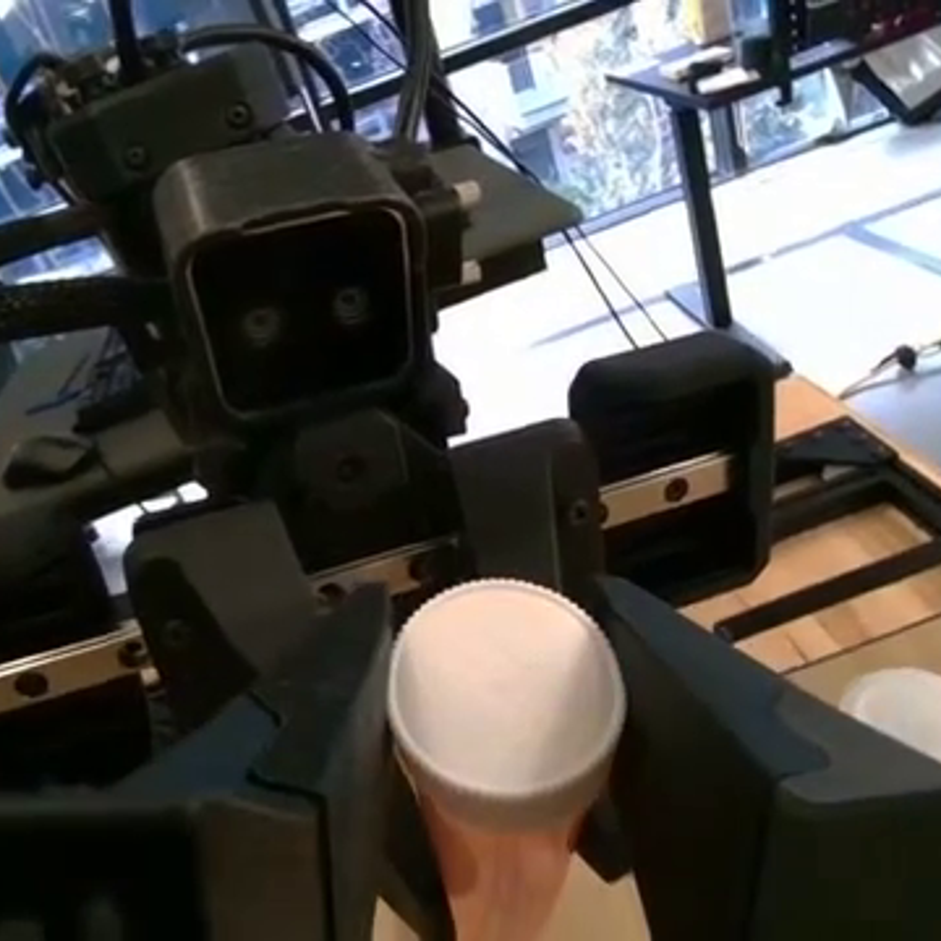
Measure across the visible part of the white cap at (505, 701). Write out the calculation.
Actual span ~ 2.6 cm
Opposite edges: (505, 581), (505, 827)
Span in pixels = 827 - 581 = 246 px
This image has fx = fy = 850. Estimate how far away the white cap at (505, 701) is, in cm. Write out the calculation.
Depth = focal length * actual span / span in pixels = 850 * 2.6 / 246 = 9.0 cm
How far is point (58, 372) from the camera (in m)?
1.184
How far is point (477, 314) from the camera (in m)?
3.335
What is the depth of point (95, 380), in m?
1.067
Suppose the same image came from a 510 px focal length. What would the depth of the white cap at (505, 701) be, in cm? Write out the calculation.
Depth = focal length * actual span / span in pixels = 510 * 2.6 / 246 = 5.4 cm
